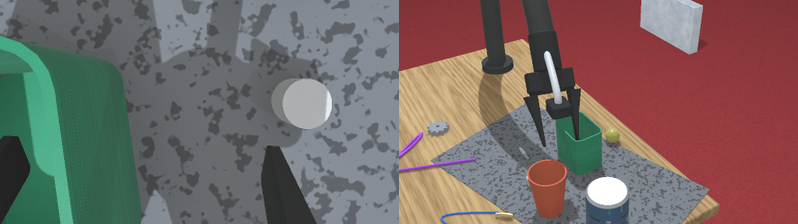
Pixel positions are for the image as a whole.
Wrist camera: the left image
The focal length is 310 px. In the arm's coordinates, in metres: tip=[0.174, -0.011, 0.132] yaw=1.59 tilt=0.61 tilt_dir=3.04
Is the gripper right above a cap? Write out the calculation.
Cap: at (302, 102)
Going straight down, the gripper lands at: (158, 120)
Gap right in the picture ≈ 0.067 m
Gap up in the picture ≈ 0.012 m
Picture right, in the arm's axes = (cos(yaw), sin(yaw)) = (cos(1.59), sin(1.59)) = (-0.019, 1.000)
Picture up, in the arm's axes = (-sin(yaw), cos(yaw)) = (-1.000, -0.019)
Move = gap right × picture right + gap up × picture up = 0.067 × (-0.019, 1.000) + 0.012 × (-1.000, -0.019) = (-0.013, 0.067) m
New position = tip + move = (0.174, -0.011) + (-0.013, 0.067) = (0.161, 0.056) m
Distance to move = √((-0.013)² + 0.067²) = 0.068 m
Lined up (within 0.02 m)? 0.068 ≥ 0.02, so no
